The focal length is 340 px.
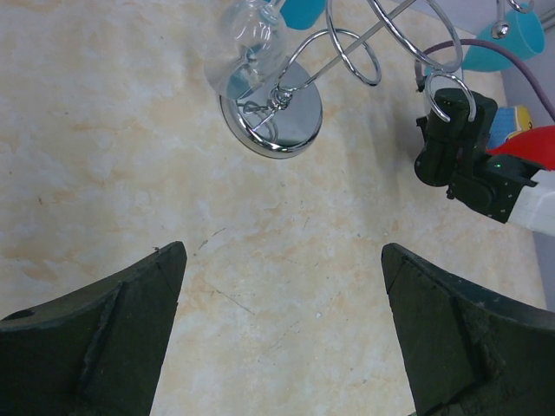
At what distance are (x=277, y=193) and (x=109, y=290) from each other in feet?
1.154

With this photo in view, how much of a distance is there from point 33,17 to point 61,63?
0.163 ft

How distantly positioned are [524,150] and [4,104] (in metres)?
0.675

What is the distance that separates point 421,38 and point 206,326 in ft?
2.135

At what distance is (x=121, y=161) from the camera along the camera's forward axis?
13.91 inches

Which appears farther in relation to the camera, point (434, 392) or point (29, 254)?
point (29, 254)

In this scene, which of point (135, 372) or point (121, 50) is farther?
point (121, 50)

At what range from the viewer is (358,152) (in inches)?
20.54

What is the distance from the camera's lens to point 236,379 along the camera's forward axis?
37.3cm

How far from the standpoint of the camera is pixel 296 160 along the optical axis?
0.462 m

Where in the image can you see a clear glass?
(247, 39)

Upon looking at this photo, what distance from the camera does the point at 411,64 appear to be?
2.057ft

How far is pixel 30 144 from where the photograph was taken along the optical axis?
1.039 ft

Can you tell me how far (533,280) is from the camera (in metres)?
0.708

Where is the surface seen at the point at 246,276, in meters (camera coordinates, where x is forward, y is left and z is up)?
(0.400, 0.041, -0.079)

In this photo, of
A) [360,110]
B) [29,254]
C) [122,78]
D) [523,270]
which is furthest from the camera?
[523,270]

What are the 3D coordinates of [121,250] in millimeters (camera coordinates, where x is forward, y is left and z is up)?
(339, 161, -42)

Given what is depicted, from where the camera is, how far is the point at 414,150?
588 mm
